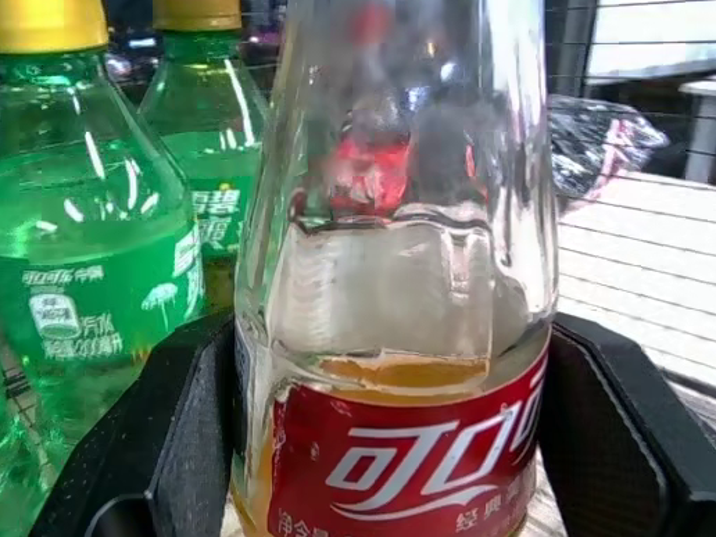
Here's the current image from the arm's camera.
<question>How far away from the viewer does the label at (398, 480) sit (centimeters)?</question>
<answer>It's about 7.4cm away.</answer>
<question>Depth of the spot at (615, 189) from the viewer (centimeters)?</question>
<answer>About 48.7cm from the camera.</answer>
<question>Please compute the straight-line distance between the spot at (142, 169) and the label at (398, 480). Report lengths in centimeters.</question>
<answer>Straight line: 11.2cm.</answer>
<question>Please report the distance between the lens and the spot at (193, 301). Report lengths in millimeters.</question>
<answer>Approximately 164mm.</answer>
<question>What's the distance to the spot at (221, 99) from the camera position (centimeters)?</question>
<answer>Approximately 20.0cm.</answer>
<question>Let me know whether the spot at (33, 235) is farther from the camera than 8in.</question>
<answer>No.</answer>
